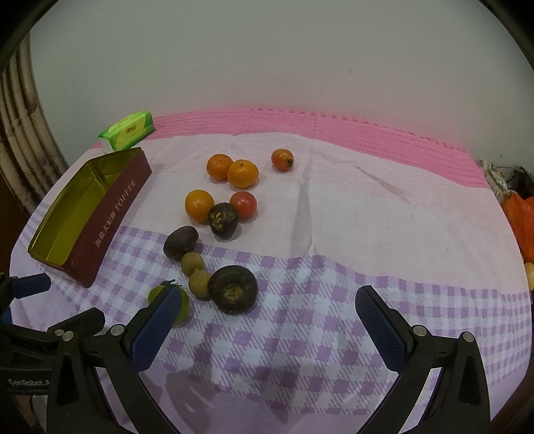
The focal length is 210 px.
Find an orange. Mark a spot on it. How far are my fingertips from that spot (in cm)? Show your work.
Where the fingertips would meet: at (269, 283), depth ≈ 12.9 cm
Orange: at (243, 174), depth ≈ 25.0 cm
Ahead = object depth − fingertip depth = 25.0 − 12.9 = 12.1 cm
Right of the fingertips ≈ -3.2 cm
Down from the fingertips ≈ -10.2 cm
Total distance = √(ahead² + right² + down²) = √(12.1² + (-3.2)² + (-10.2)²) = 16.1 cm
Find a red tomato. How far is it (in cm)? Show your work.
Position in the image: (242, 201)
Edge pixels: (236, 192), (252, 215)
Apparent size = √((252 − 236)² + (215 − 192)²) = 28 px
True size ≈ 3.1 cm
Distance = focal length × true size ÷ apparent size = 210 × 3.1 ÷ 28 = 23.2 cm
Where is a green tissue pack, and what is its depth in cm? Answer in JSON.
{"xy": [128, 131], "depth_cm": 36.9}
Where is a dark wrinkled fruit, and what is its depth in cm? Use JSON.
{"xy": [180, 241], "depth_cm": 18.6}
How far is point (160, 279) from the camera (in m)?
0.187
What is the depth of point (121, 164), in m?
0.305
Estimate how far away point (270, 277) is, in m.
0.188
